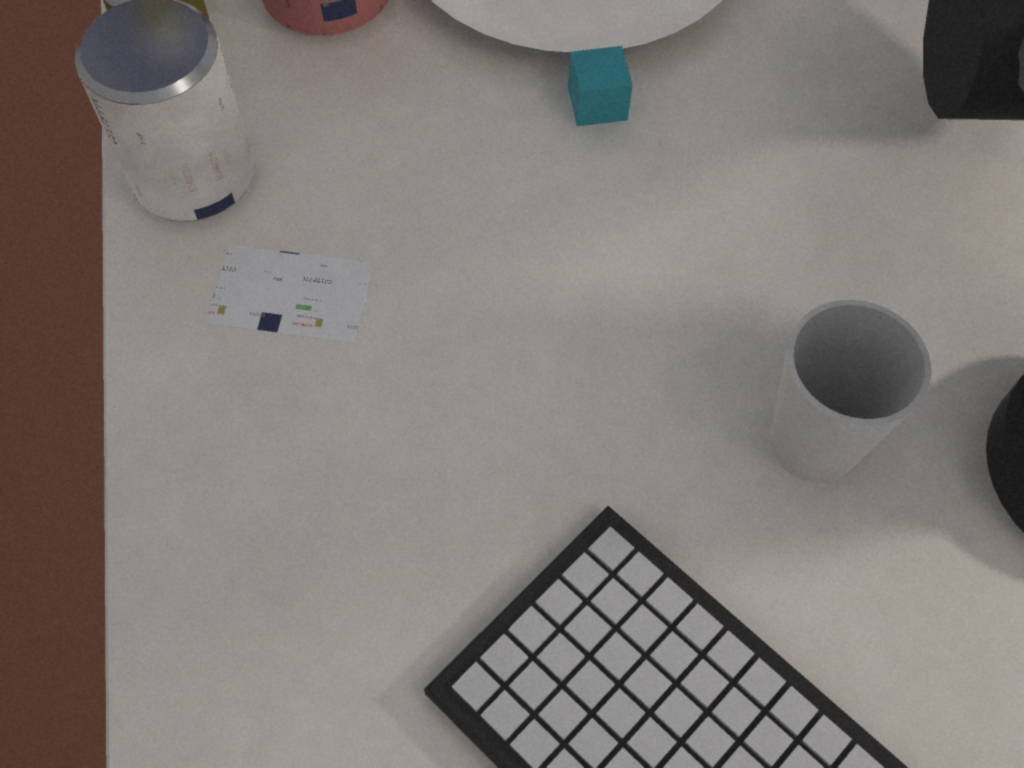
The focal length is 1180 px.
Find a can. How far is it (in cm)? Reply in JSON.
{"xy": [167, 107], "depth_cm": 60.6}
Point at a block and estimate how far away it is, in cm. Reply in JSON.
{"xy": [599, 85], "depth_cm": 70.3}
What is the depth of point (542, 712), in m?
0.545
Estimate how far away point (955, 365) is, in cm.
65.1
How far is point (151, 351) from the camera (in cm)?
65.3
